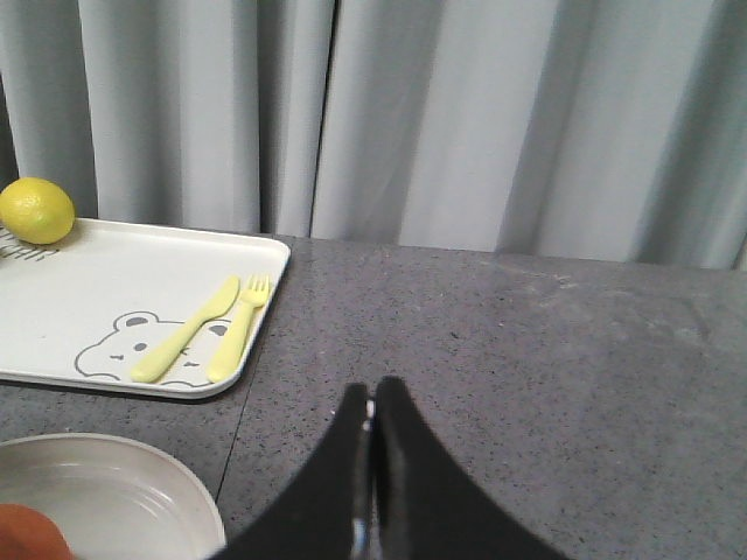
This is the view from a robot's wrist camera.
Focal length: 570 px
How far is the plate near (x=120, y=498) from the end effector fingertips in centimeters? Leave out the unit.

27.8

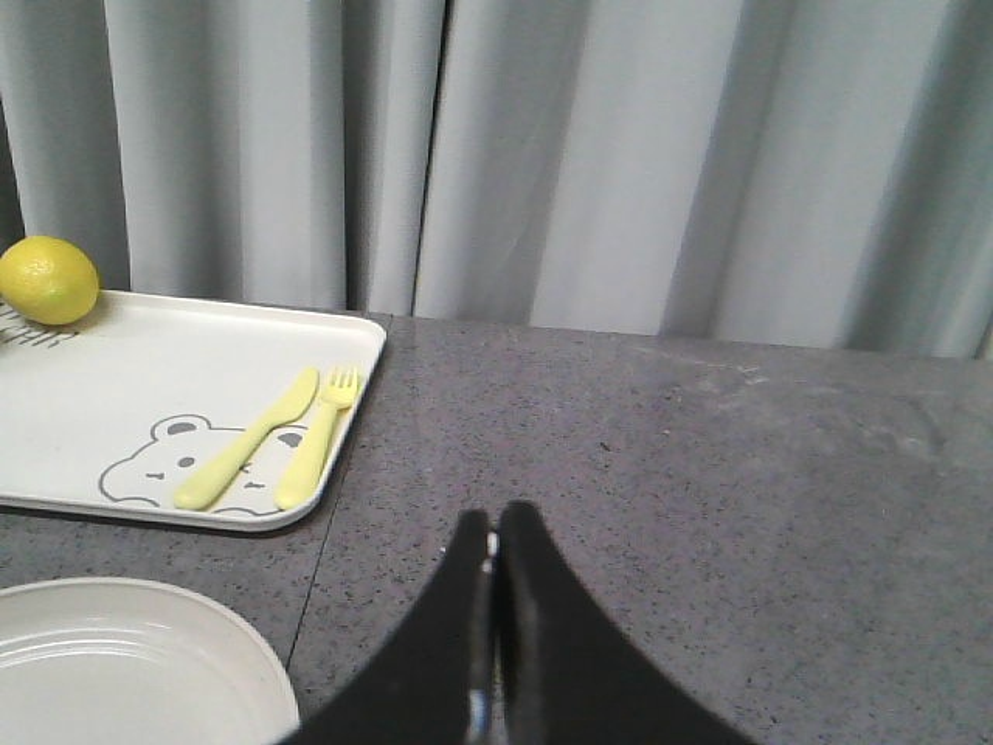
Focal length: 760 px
How far is the plate near (x=109, y=660) from the end effector fingertips in centimeters? Leave out the unit.

28.8

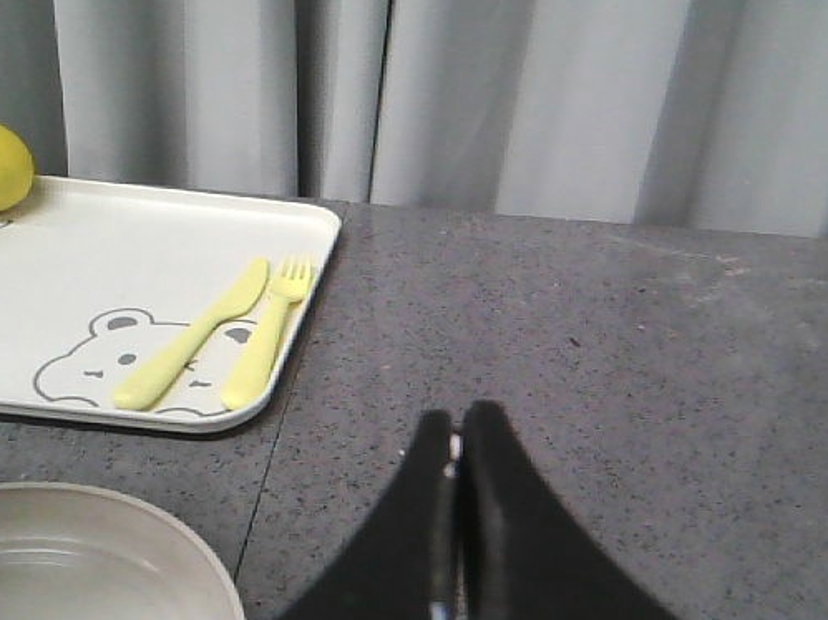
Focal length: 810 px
How far is the plate near (x=73, y=571) from the end effector fingertips in centimeters? Leave out the unit.

28.7

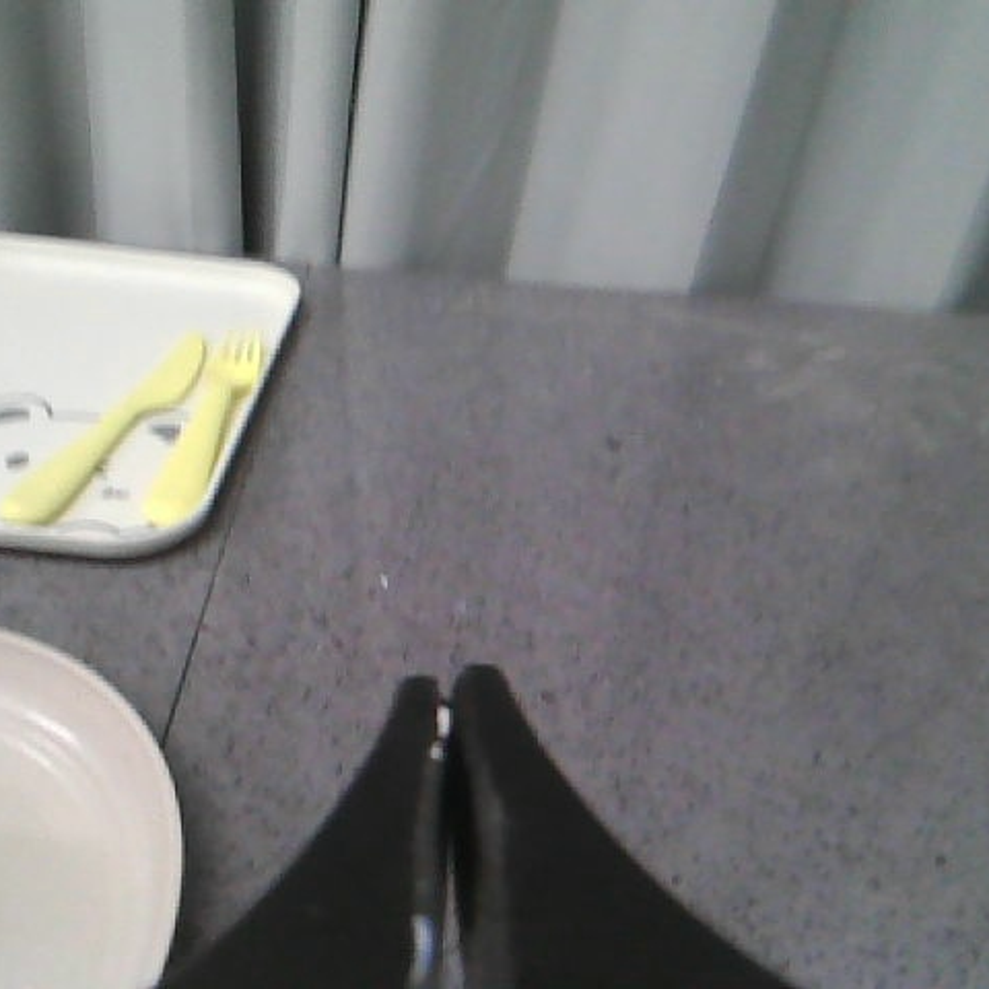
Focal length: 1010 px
How far is the plate near (x=11, y=783) from the end effector fingertips in centimeters? Leave out the unit.

23.2

